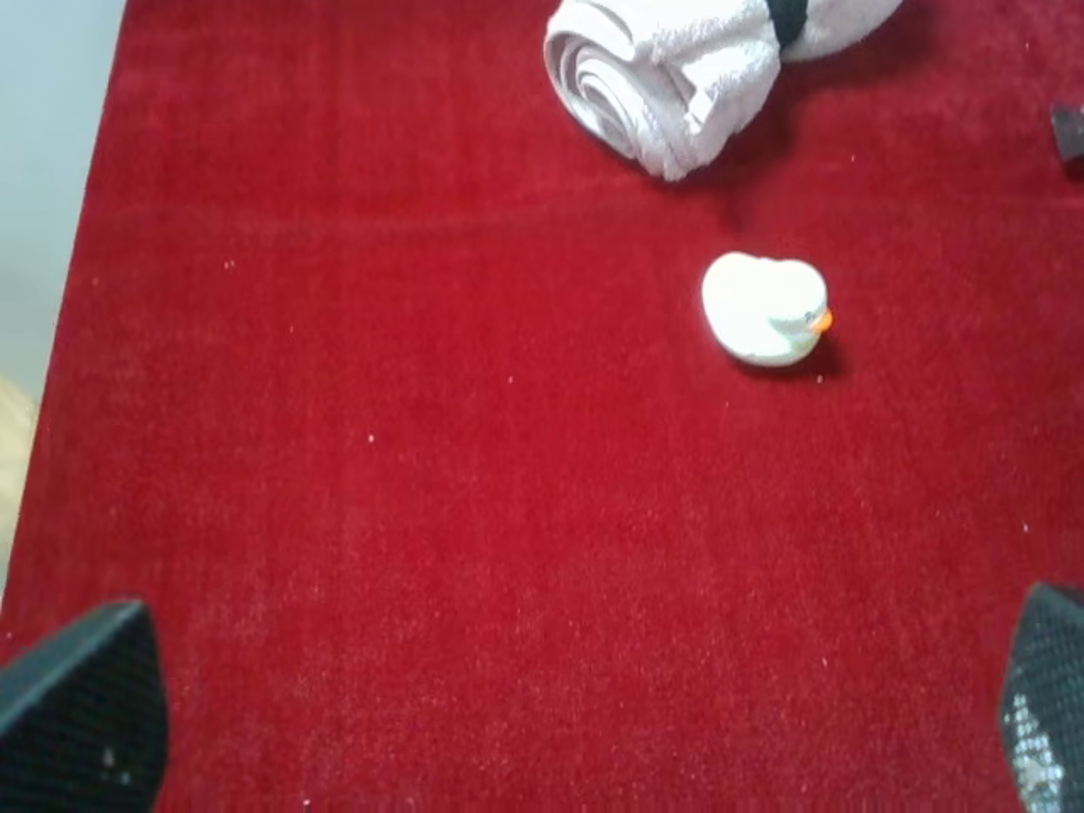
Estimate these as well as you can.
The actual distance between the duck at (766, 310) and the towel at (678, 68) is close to 10.5 centimeters.
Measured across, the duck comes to 4.8 centimeters.
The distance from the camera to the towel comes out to 41.4 centimeters.
